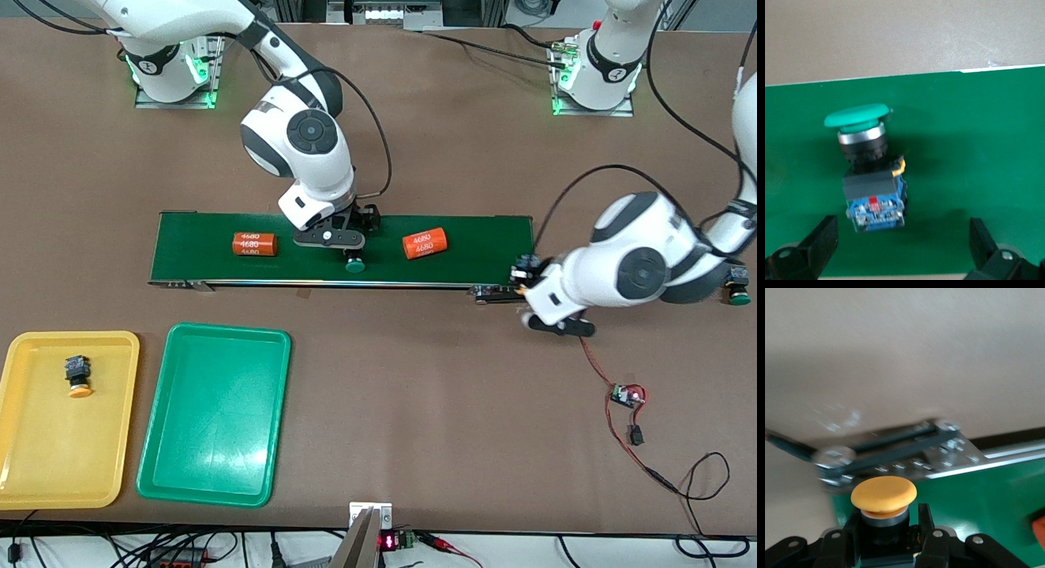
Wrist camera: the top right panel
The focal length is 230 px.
For the TCP to aim directly at the green-capped button near <869, 172>, the required in-plane correction is two centimetres left and four centimetres up.
